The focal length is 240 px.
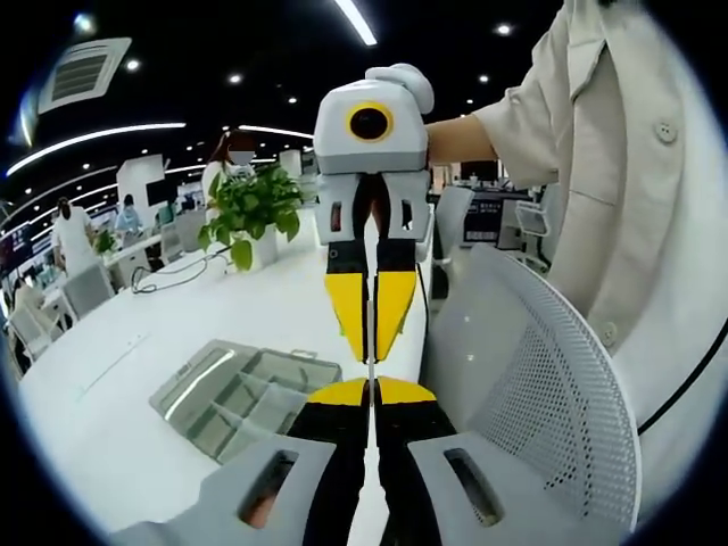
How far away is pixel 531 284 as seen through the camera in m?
0.180

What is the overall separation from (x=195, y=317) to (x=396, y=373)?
1.495ft

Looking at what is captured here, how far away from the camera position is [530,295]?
0.582ft

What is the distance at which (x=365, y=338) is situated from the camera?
118 millimetres

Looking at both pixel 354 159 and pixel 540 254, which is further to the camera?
pixel 540 254

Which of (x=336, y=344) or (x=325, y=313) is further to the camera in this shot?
(x=325, y=313)

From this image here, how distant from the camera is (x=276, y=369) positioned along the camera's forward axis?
0.270 m

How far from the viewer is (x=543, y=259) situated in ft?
6.716

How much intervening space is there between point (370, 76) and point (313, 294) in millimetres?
438

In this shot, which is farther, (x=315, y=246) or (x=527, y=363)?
(x=315, y=246)

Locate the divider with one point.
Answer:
(370, 366)

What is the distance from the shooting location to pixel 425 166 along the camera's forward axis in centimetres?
16.0

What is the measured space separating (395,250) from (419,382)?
21.1cm

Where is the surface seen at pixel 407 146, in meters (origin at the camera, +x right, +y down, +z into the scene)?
(0.025, -0.082, 0.140)

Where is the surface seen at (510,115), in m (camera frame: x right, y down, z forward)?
(0.184, -0.206, 0.226)

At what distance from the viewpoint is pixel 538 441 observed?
99 millimetres

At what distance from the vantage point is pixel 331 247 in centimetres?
13.8

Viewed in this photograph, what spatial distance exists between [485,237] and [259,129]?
5014 millimetres
